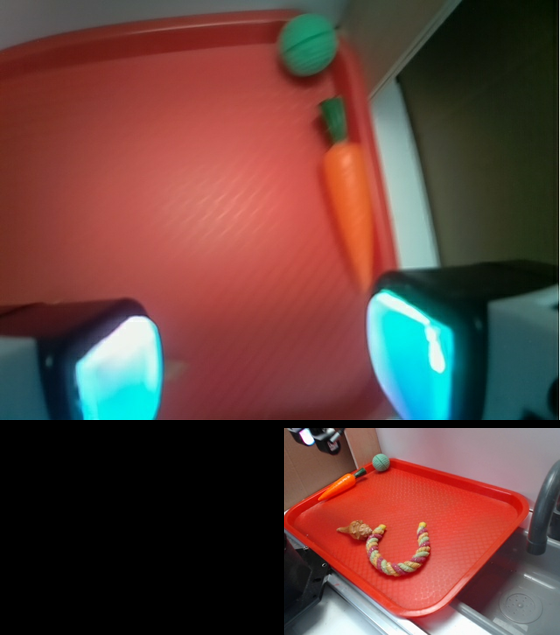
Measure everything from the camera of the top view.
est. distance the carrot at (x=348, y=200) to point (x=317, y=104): 8.8 cm
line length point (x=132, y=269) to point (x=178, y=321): 5.2 cm
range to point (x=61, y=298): 20.5 cm
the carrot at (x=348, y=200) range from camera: 21.1 cm
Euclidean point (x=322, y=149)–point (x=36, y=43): 25.2 cm
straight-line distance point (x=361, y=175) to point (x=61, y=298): 24.0 cm
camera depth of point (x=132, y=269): 21.2 cm
